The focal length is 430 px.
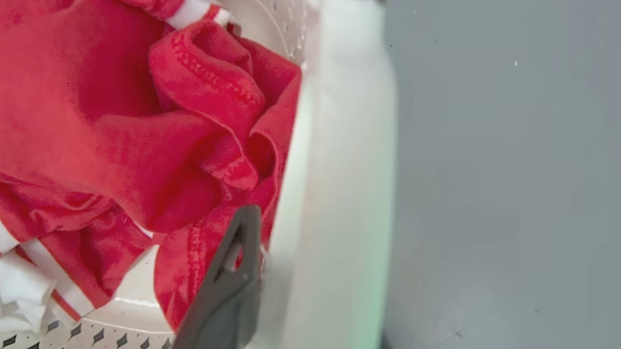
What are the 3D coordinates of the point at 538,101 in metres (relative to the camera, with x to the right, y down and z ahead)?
(0.199, -0.064, 0.395)

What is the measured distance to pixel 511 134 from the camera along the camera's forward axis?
400mm

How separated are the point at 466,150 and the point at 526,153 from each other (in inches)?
2.05

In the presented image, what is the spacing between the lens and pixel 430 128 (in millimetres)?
404

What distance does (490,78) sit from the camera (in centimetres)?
39.5

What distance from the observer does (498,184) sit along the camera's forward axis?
401 millimetres

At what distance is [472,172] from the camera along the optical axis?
1.323ft

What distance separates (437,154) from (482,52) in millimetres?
95

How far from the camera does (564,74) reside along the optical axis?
390mm

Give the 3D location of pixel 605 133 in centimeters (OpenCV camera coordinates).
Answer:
(25.6, -3.6, 39.5)

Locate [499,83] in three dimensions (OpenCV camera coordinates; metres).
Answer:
(0.165, -0.080, 0.395)

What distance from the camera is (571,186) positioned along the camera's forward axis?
40.1 centimetres

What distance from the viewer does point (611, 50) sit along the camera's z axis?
0.39 m

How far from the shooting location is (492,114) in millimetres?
399
